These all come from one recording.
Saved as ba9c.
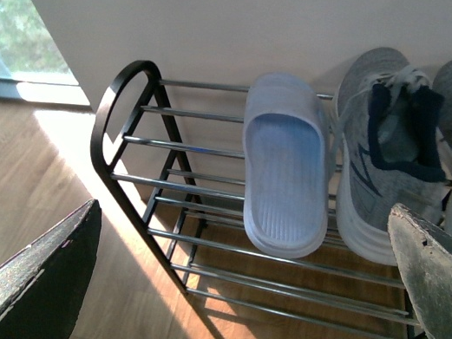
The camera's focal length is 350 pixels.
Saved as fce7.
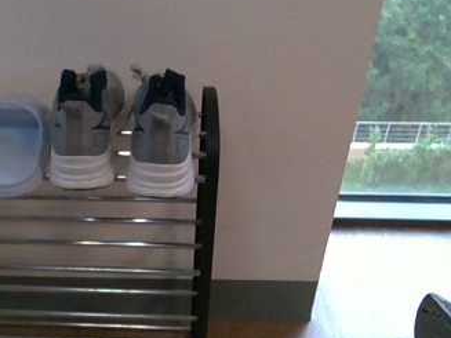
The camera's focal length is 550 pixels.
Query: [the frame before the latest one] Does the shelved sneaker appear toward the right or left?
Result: right
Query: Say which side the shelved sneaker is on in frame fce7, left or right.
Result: left
